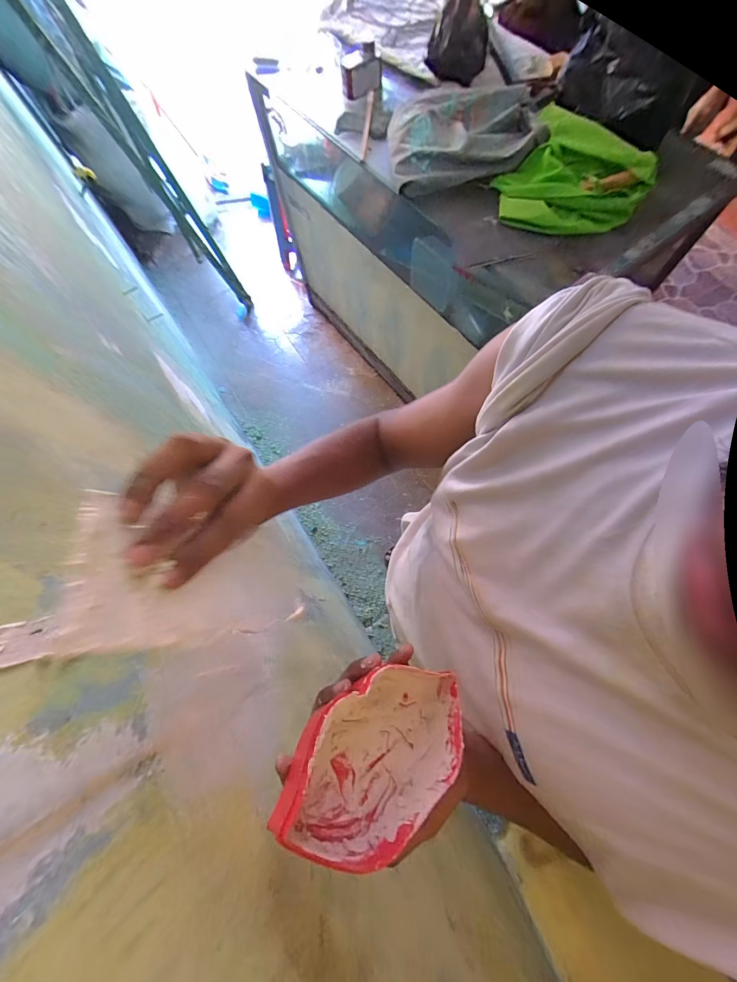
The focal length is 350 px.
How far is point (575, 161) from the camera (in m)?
0.791
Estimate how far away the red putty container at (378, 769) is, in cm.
25.0
